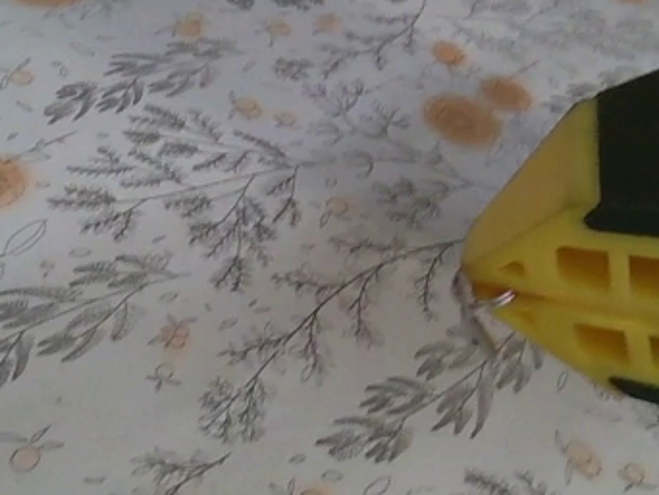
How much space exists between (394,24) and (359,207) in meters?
0.15

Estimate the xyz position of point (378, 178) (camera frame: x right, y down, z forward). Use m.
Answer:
(0.021, -0.030, 0.335)

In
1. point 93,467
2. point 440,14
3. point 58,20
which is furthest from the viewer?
point 440,14

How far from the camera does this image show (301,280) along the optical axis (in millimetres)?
286

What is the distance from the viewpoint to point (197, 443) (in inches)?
9.14

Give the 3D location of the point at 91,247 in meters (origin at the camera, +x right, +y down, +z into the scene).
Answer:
(-0.088, 0.000, 0.271)

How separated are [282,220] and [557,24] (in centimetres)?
25.4

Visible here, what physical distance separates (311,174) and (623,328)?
20.0 cm

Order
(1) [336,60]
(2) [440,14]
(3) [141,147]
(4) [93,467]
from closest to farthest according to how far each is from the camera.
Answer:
(4) [93,467] < (3) [141,147] < (1) [336,60] < (2) [440,14]

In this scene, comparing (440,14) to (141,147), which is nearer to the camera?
(141,147)

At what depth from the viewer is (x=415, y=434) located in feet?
0.84

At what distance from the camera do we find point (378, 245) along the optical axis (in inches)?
12.14

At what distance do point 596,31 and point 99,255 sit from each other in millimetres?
342

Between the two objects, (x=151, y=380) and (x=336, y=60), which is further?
(x=336, y=60)

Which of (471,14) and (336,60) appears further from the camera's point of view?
(471,14)

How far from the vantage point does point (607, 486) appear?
0.856 ft

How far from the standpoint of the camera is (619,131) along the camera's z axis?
0.14 metres

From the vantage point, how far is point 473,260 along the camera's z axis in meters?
0.15

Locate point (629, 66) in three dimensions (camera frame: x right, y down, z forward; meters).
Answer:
(0.172, -0.104, 0.451)

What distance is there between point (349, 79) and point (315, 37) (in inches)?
1.39

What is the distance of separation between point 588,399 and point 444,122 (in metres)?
0.15

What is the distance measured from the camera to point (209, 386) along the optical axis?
0.25 meters

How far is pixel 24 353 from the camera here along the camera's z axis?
237 mm
